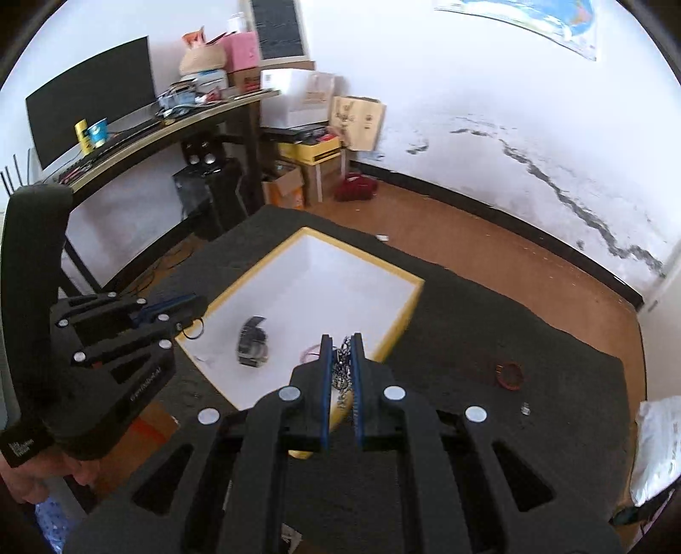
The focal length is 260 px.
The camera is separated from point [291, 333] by 44.9 centimetres.
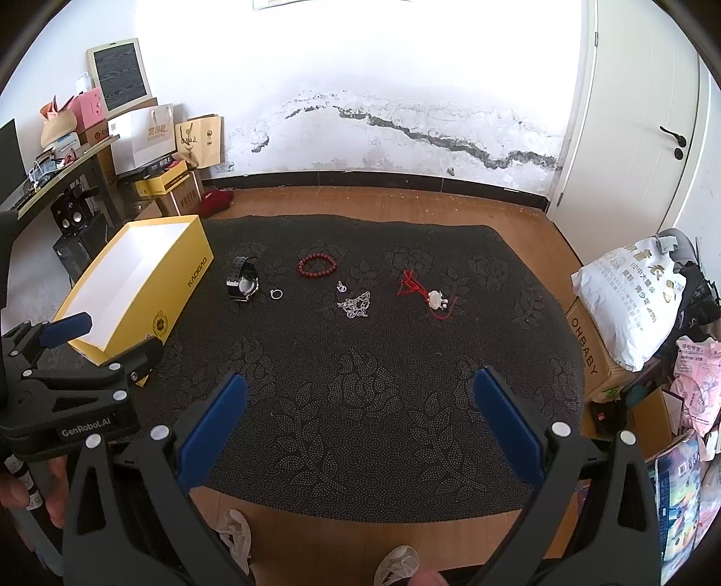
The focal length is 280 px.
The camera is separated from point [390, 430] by 30.2 centimetres.
